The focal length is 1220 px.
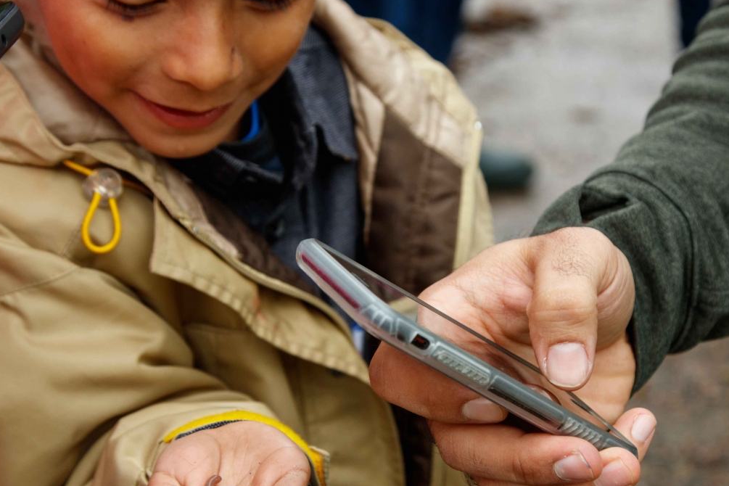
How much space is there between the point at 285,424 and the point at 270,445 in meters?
0.17

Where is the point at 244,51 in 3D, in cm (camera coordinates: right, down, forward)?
(-15, -23, 150)

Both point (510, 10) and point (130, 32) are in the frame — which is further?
point (510, 10)

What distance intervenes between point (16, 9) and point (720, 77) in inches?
38.9

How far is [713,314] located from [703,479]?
1723mm

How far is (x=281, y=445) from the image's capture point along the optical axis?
4.48 ft

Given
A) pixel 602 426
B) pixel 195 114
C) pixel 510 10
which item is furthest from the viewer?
pixel 510 10

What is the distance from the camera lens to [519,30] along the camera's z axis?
5.33 meters

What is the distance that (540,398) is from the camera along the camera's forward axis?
1.23 m

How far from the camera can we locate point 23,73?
61.3 inches

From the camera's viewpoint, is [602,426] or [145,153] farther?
[145,153]

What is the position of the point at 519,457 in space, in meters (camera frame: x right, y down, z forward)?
(0.17, 0.23, 1.29)

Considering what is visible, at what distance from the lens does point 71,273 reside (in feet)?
4.82

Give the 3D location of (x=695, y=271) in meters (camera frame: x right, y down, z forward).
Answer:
(0.43, 0.04, 1.54)

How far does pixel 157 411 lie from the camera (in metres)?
1.44

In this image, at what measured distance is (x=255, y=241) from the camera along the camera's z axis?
164 centimetres

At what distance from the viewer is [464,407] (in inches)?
52.5

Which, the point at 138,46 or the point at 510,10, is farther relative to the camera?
the point at 510,10

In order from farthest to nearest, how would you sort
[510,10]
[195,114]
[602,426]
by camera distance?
1. [510,10]
2. [195,114]
3. [602,426]

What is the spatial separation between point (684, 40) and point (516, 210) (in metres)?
0.79

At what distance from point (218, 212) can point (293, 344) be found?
20cm

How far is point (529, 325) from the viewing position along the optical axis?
129 cm

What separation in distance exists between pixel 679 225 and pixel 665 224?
3 centimetres
